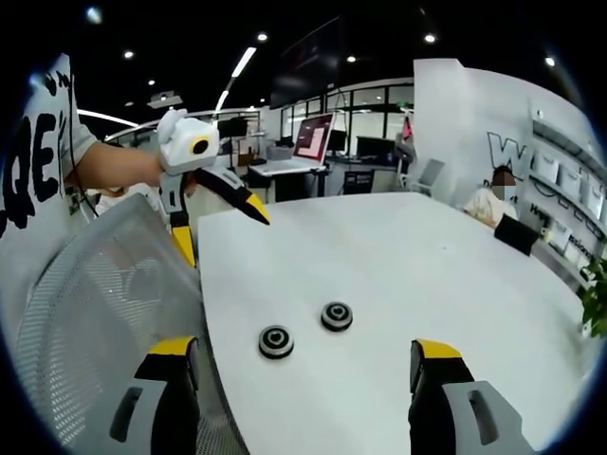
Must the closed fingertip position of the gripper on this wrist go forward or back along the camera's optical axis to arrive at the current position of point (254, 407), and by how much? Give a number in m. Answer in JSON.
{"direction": "forward", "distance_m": 0.026}

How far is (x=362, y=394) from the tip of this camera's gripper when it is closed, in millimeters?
128

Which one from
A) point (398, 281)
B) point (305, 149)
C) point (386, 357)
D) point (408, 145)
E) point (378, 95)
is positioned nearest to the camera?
point (386, 357)

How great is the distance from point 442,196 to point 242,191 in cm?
229.8

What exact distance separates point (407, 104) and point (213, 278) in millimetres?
3574

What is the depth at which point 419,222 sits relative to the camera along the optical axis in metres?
0.625

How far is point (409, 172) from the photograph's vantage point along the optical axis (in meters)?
2.114

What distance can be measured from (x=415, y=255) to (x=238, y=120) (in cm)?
334.6

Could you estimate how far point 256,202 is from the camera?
271 millimetres

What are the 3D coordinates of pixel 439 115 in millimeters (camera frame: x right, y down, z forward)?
(1562, -1481, 1592)

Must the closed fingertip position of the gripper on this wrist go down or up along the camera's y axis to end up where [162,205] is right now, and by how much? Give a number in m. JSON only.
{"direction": "up", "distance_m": 0.108}

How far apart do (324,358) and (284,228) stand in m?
0.355

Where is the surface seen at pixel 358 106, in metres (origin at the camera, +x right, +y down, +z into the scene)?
(1.032, -2.654, 3.179)

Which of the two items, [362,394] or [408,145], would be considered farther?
[408,145]

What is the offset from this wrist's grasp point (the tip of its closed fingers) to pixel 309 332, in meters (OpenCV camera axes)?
(0.002, 0.057, 0.121)

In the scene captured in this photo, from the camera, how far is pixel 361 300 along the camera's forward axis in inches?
11.86

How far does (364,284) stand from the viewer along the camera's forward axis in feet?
1.098

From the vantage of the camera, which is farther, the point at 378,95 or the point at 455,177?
the point at 378,95

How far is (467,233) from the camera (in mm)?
583

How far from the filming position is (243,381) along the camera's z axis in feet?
0.581

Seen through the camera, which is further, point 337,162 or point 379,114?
point 379,114

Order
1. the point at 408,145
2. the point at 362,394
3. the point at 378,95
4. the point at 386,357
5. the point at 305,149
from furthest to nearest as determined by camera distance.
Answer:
1. the point at 378,95
2. the point at 408,145
3. the point at 305,149
4. the point at 386,357
5. the point at 362,394

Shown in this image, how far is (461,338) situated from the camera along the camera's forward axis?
216mm

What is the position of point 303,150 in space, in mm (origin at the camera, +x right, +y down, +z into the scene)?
(-6, -420, 848)

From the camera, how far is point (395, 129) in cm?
277.1

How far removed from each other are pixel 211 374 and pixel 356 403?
17.0cm

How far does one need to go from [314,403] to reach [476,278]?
45.4 cm
